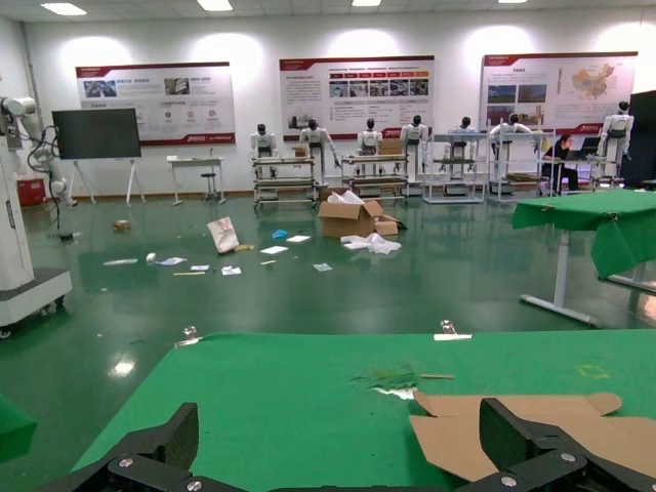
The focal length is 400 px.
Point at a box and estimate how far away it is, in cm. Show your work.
Position in the image: (342, 219)
Opposite edges: (322, 220), (373, 218)
Apparent size = √((373 - 322)² + (220 - 218)²) = 51 px
Actual size ≈ 54.3 cm
Distance from the camera = focal length · actual size / apparent size = 400 · 54.3 / 51 = 425.9 cm
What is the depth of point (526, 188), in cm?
582.6
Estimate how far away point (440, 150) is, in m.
5.722
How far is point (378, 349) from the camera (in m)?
0.747
